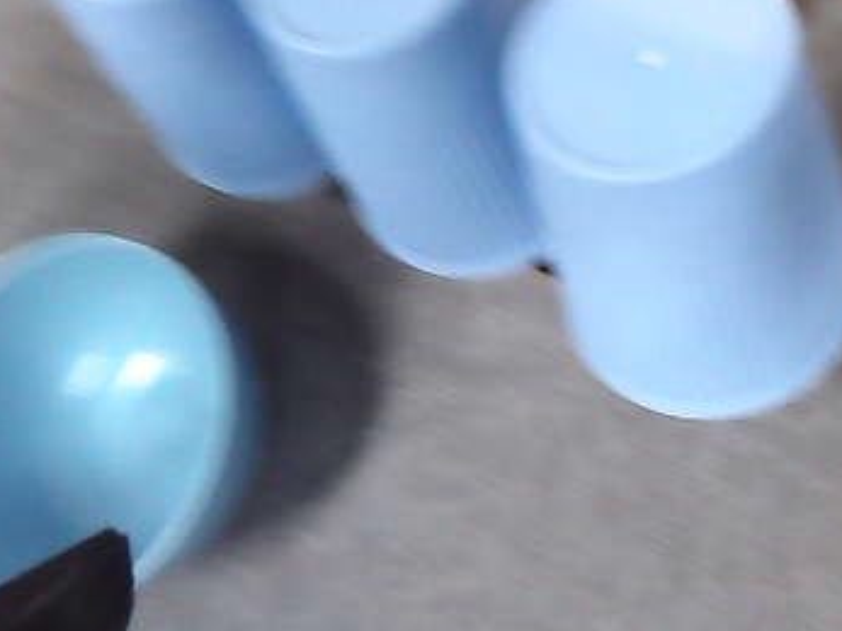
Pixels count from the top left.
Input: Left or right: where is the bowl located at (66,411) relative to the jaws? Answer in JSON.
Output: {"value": "left"}
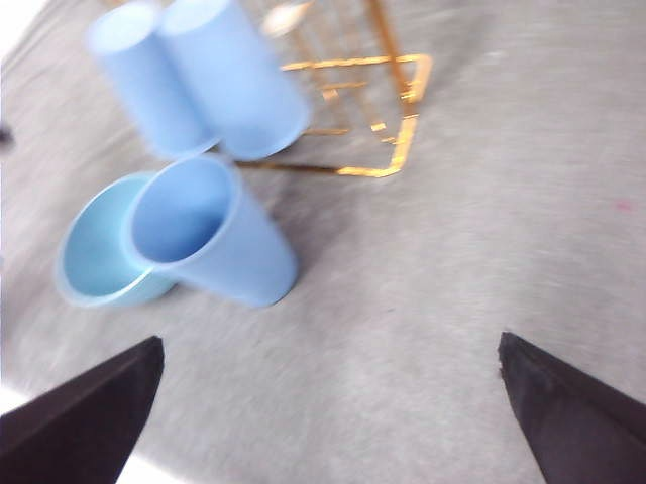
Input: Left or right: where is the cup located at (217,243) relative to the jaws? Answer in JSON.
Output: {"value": "left"}
